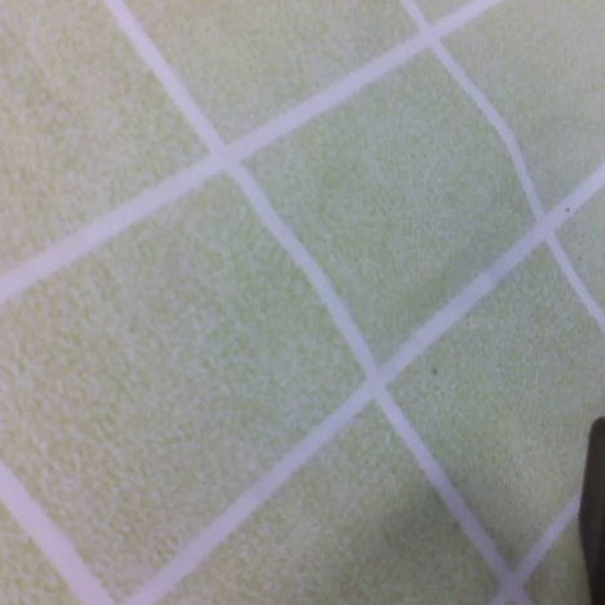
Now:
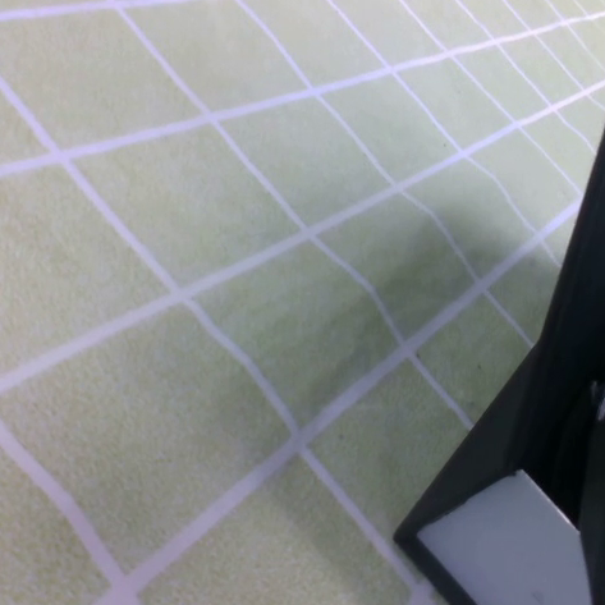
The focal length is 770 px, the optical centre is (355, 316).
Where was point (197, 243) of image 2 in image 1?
[257, 64]
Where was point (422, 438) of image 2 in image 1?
[546, 364]
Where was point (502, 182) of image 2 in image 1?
out of view
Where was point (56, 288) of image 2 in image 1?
[33, 154]
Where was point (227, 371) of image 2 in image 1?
[284, 283]
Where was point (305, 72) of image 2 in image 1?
out of view
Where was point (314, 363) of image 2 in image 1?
[411, 261]
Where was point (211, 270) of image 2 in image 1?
[275, 111]
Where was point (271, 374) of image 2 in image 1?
[349, 282]
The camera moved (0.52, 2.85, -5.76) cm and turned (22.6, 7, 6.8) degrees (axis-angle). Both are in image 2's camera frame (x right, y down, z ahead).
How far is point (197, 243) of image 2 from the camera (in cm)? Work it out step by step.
Match in image 1: (257, 64)
Lens distortion: small
Corrected for the turn = (257, 64) rotated by (-22.6, -7, -6.8) degrees = (154, 392)
Shift in y = 392 - 243 = 149 px
Pixels from centre = 392 - 316 = 76 px
Depth = (focal length * move down - pixels from centre * move ahead) / shift = (770 * 2.85 - 76 * (-5.76)) / 149 = (2194.5 - (-437.76)) / 149 = 2632.26 / 149 = 17.7 cm
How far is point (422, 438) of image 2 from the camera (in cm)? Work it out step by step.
Match in image 1: (546, 364)
Lens distortion: small
Corrected for the turn = (546, 364) rotated by (-22.6, -7, -6.8) degrees = (486, 668)
Shift in y = 668 - 438 = 230 px
Pixels from centre = 668 - 316 = 352 px
Depth = (focal length * move down - pixels from centre * move ahead) / shift = (770 * 2.85 - 352 * (-5.76)) / 230 = (2194.5 - (-2027.52)) / 230 = 4222.02 / 230 = 18.4 cm
